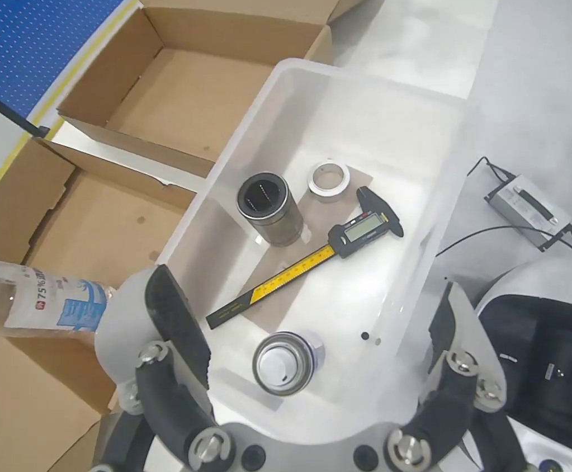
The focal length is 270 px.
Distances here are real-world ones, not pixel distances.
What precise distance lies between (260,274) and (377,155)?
0.198 meters

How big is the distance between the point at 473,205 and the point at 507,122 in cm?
44.5

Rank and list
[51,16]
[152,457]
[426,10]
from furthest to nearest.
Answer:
[51,16], [426,10], [152,457]

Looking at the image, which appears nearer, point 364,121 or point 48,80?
point 364,121

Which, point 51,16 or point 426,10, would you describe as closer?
point 426,10

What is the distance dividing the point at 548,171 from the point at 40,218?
1.507 m

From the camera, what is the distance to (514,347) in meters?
0.588

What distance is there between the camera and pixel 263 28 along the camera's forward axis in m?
0.377

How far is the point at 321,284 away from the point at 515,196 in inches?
39.79

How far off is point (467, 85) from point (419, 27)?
0.128 metres

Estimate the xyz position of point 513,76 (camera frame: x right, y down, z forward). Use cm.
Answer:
(104.0, -74.5, 116.3)

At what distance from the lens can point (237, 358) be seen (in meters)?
0.274

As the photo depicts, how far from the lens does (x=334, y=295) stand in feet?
0.906

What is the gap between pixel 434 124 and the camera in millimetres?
239

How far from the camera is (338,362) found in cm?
25.0

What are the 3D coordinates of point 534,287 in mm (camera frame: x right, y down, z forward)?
(598, 117, 566)

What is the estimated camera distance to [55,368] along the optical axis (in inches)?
10.02

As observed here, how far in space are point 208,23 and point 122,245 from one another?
0.337 metres

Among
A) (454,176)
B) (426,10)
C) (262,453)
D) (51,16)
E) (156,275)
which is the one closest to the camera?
(262,453)

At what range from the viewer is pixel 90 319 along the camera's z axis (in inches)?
11.01

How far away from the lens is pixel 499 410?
67 millimetres

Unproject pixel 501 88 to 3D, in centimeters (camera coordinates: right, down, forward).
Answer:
(96.8, -67.9, 115.4)

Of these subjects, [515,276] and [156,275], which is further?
[515,276]
